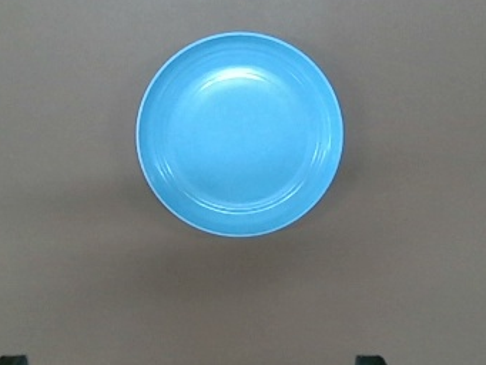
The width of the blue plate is 20 centimetres.
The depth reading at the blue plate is 55 centimetres.
